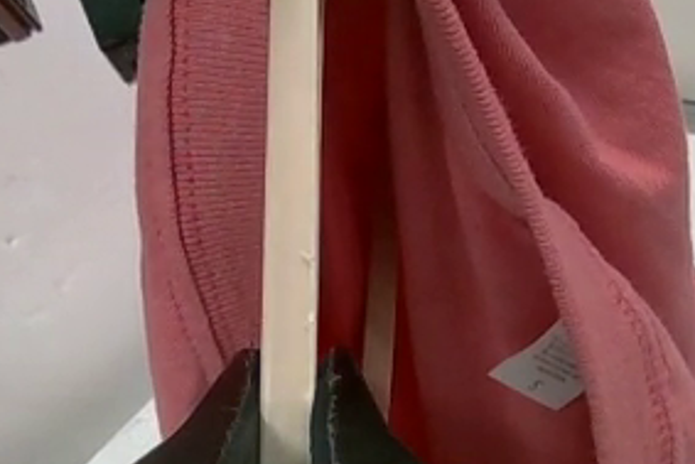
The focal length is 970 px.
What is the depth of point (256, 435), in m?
0.114
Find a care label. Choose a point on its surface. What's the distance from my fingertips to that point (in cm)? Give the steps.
Where the fingertips would meet: pixel (294, 373), depth ≈ 14.9 cm
Care label: pixel (539, 364), depth ≈ 17.4 cm
Ahead = object depth − fingertip depth = 17.4 − 14.9 = 2.5 cm
Right of the fingertips ≈ 4.3 cm
Down from the fingertips ≈ 0.2 cm
Straight-line distance = √(ahead² + right² + down²) = √(2.5² + 4.3² + 0.2²) = 5.0 cm
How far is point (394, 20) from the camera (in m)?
0.158
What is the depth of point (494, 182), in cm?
15.9
